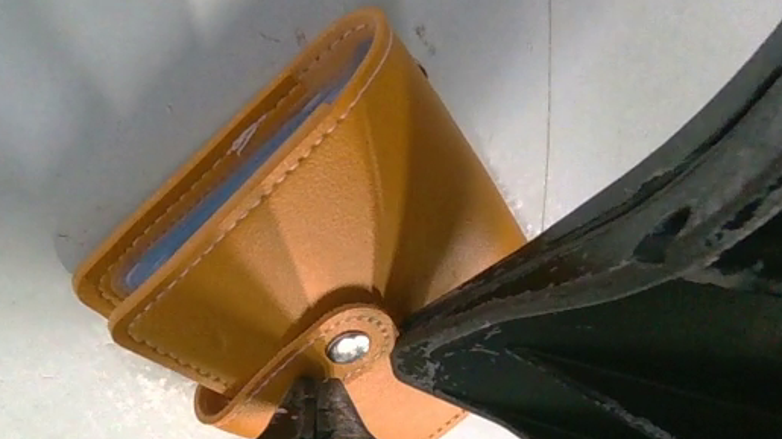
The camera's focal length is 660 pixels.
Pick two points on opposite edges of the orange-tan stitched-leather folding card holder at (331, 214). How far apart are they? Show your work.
Physical span ≈ 8.2 cm
Opposite edges: (196, 412), (471, 149)
Apparent span = √((471 − 196)² + (412 − 149)²) = 381 px
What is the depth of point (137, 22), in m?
0.105
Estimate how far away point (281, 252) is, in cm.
12.3
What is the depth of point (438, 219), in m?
0.136
